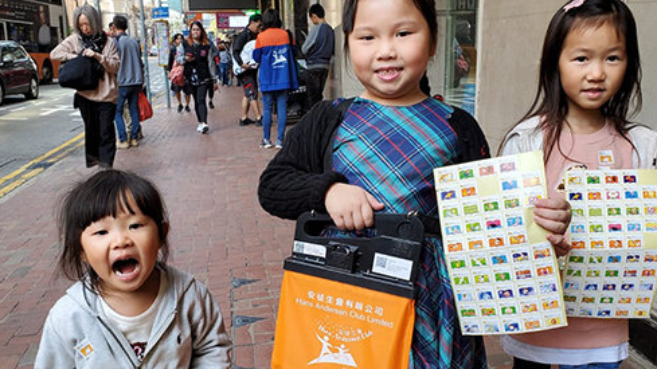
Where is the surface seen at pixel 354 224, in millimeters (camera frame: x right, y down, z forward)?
(59, 93, 1312)

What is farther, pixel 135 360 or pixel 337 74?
pixel 337 74

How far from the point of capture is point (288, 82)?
850cm

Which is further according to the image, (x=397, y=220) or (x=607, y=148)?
(x=607, y=148)

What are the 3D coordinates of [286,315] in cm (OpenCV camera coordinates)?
(-10, 31, 135)

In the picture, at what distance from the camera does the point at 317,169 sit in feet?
4.99

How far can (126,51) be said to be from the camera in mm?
8701

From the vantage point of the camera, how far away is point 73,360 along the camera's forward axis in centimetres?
154

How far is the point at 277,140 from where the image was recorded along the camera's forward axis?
915cm

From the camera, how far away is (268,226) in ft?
17.1

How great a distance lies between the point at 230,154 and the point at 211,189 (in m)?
2.07

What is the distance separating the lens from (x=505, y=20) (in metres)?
4.05

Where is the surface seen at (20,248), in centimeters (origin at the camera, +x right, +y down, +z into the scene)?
(-263, 55, 491)

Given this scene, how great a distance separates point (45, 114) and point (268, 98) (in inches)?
345

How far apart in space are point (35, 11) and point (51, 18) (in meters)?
1.29

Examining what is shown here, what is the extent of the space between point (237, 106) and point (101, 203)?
47.5 ft

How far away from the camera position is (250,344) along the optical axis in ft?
10.3

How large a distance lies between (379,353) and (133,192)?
77cm

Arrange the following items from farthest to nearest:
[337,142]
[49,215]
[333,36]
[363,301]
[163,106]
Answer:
[163,106], [333,36], [49,215], [337,142], [363,301]

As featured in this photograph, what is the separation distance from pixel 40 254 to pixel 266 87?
179 inches

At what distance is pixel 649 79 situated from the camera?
2981mm

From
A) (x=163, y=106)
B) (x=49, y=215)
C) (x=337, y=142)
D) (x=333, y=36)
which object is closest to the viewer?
(x=337, y=142)

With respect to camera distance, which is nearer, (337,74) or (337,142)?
(337,142)
